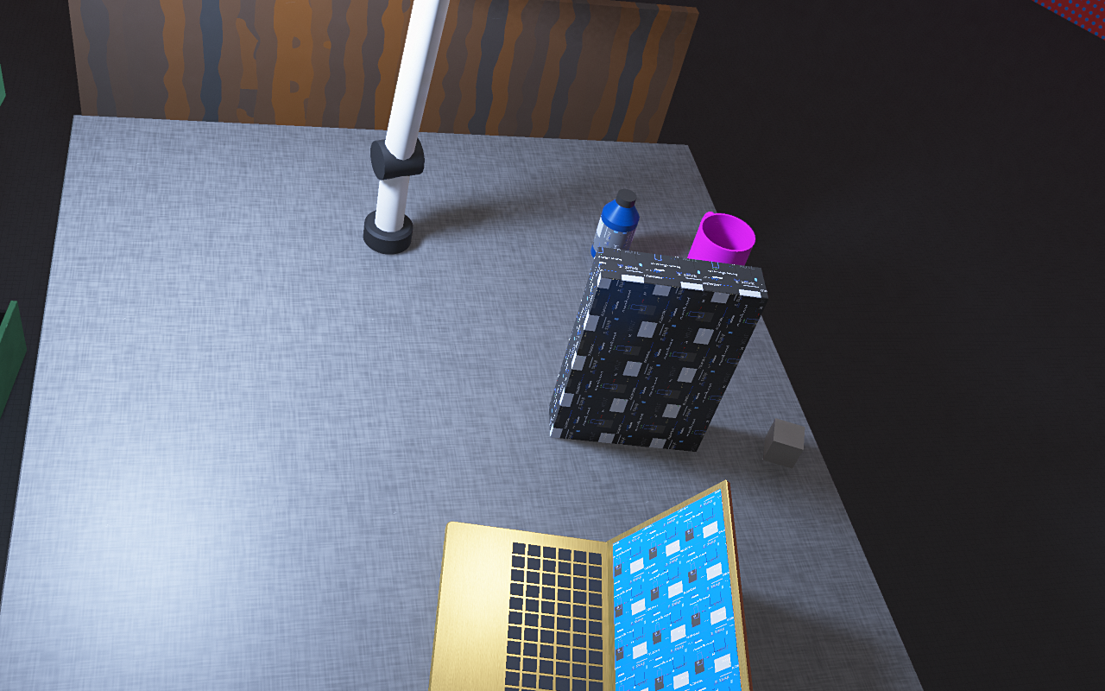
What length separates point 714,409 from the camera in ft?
4.852

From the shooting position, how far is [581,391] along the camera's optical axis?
144.3 cm

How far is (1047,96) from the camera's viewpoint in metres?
3.931

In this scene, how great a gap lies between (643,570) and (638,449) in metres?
0.240

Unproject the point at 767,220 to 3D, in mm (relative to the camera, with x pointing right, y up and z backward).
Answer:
(594, 345, -3103)

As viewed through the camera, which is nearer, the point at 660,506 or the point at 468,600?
the point at 468,600

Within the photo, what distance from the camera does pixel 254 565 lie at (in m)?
1.290

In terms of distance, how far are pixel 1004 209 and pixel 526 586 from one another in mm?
2576

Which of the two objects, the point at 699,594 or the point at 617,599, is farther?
the point at 617,599

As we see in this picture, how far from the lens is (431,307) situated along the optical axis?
1.633m

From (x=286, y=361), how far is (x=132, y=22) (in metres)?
0.719

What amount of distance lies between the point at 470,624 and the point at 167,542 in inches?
14.22

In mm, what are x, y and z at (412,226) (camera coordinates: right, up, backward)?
(-212, 180, -1696)

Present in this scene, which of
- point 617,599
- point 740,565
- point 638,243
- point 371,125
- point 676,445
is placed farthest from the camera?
point 371,125

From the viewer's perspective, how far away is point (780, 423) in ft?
5.096

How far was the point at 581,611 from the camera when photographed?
1.320 m

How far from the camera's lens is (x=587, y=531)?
1416 millimetres
